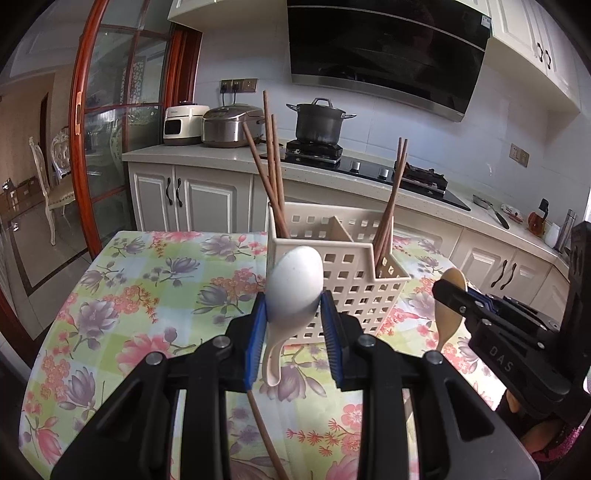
Next: depth of the spot at pixel 433,239 minus depth of the spot at pixel 291,423. Measure in cm. No need to be exact. -> 50
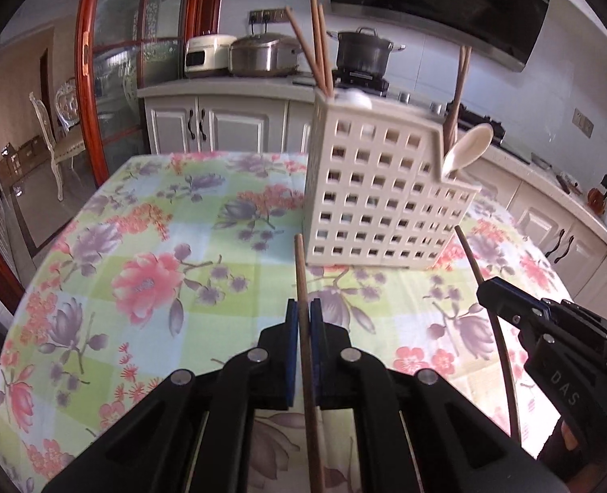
Next: depth of the spot at pixel 286,177 minus depth of the spot at pixel 198,387. Measure in cm. No need to be exact. -> 30
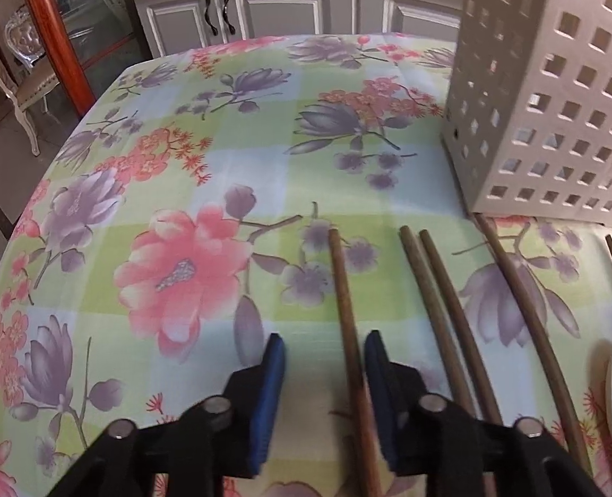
Next: depth of the spot at pixel 361,60 minus depth of the spot at pixel 216,341. Measure in cm. No need to be exact. -> 13
